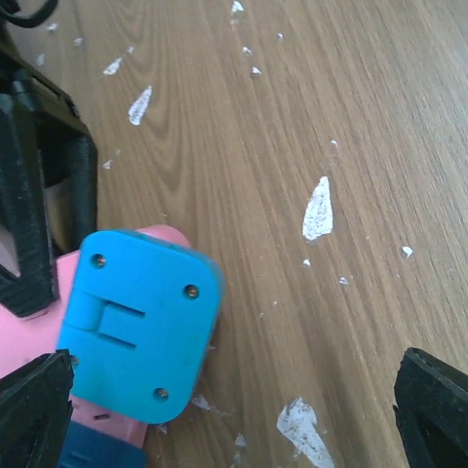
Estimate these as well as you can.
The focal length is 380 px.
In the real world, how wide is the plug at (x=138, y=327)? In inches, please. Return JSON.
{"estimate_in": 2.2}
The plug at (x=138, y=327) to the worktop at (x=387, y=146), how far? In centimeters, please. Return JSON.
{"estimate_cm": 12.6}
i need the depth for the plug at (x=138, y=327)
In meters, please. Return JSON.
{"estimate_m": 0.136}
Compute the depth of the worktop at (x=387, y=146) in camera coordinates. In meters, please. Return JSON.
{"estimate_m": 0.164}
